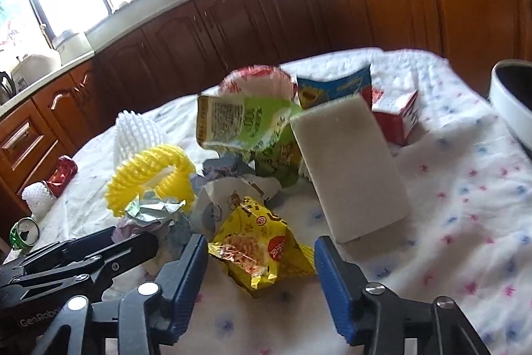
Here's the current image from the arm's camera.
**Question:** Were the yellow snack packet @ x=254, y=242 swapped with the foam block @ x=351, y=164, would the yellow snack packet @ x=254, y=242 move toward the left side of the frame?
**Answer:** No.

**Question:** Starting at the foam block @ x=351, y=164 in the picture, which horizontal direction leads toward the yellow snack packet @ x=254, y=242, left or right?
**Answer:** Left.

